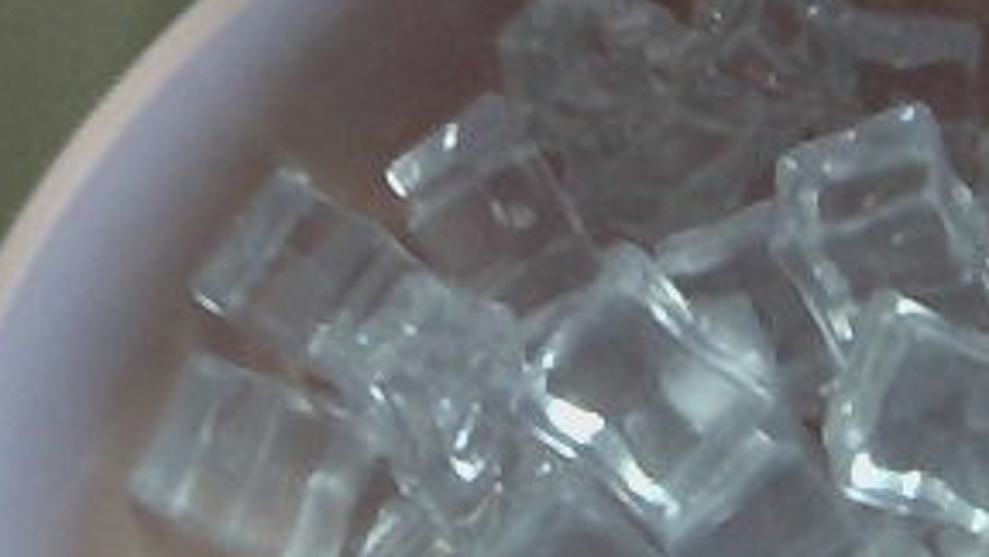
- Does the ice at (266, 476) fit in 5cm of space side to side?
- yes
